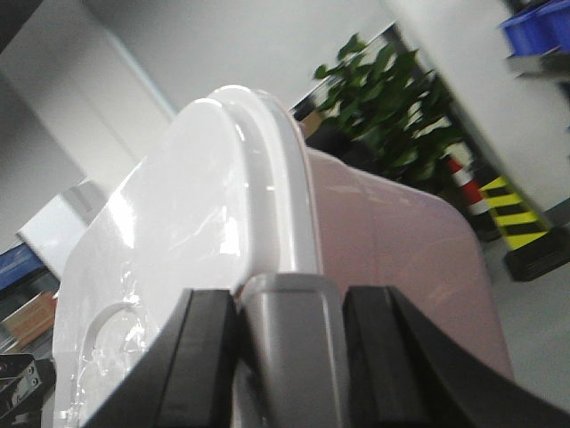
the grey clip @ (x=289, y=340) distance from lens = 3.9 inches
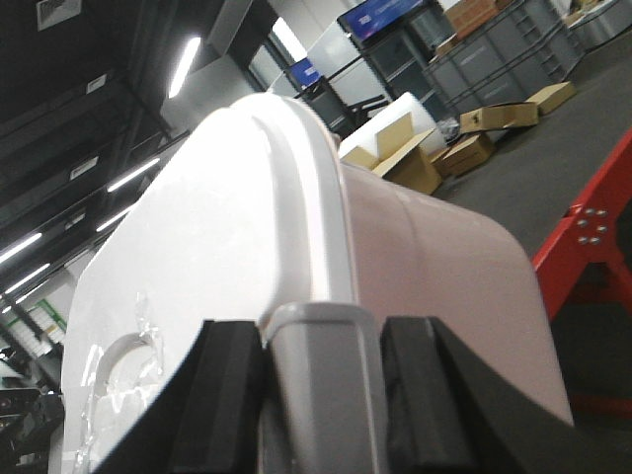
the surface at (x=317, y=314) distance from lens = 4.0 inches
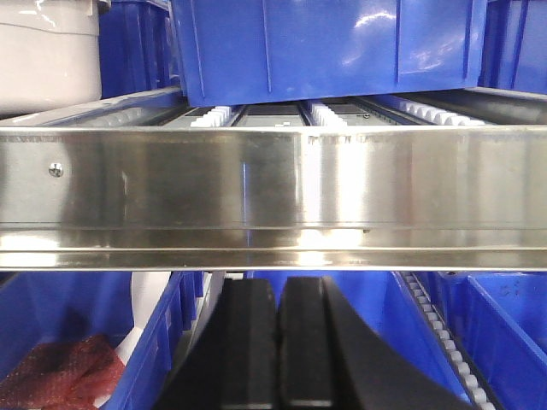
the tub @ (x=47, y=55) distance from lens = 20.3 inches
